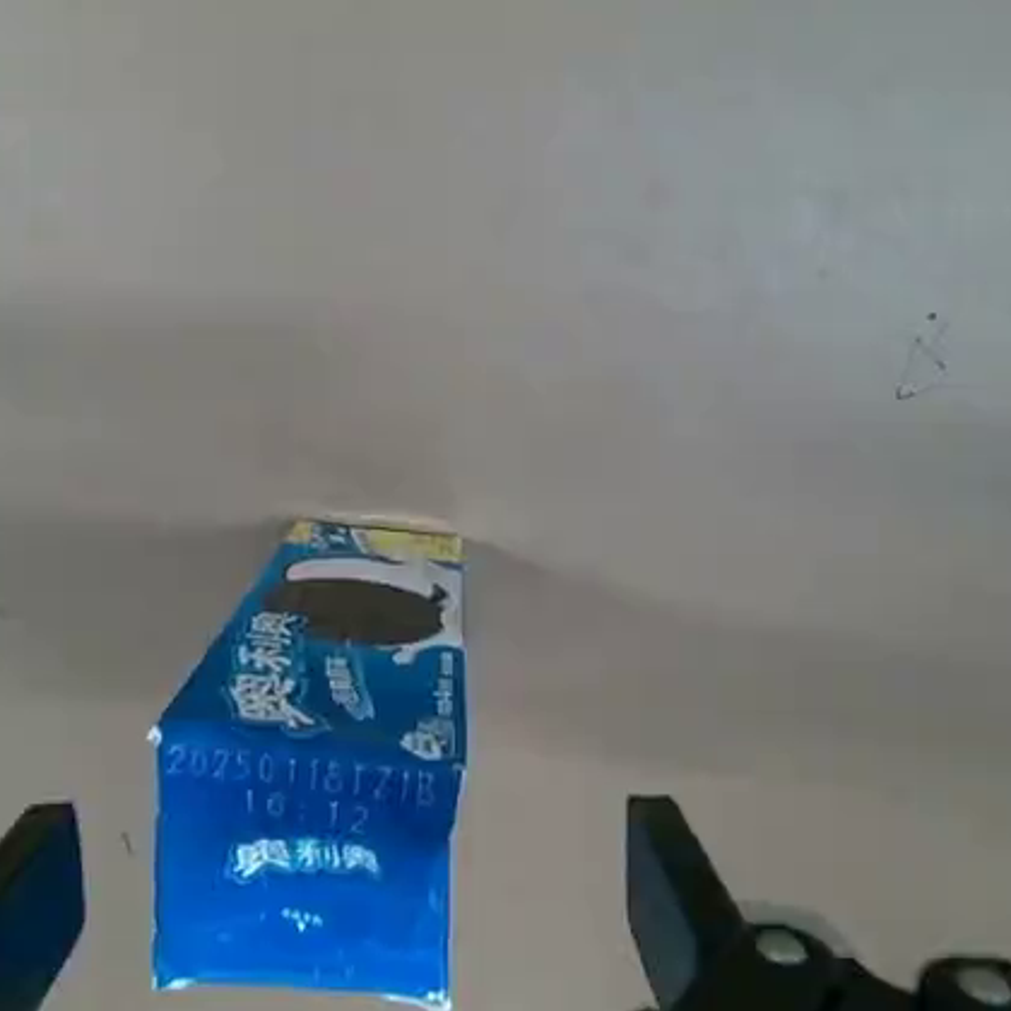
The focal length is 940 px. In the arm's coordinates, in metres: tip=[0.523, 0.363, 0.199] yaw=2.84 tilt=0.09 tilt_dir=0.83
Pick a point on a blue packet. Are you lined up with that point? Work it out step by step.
Blue packet: at (309, 742)
Spot straight below the gripper: (379, 707)
Offset right in the picture ≈ -0.013 m
Offset up in the picture ≈ 0.000 m
Picture right, in the arm's axes = (cos(yaw), sin(yaw)) = (cos(2.84), sin(2.84)) = (-0.955, 0.297)
Picture up, in the arm's axes = (-sin(yaw), cos(yaw)) = (-0.297, -0.955)
Move = offset right × picture right + offset up × picture up = -0.013 × (-0.955, 0.297) + 0.000 × (-0.297, -0.955) = (0.012, -0.004) m
Target = tip + move = (0.523, 0.363) + (0.012, -0.004) = (0.535, 0.359) m
Length of the move = √(0.012² + (-0.004)²) = 0.013 m
Lined up (within 0.02 m)? 0.013 < 0.02, so yes
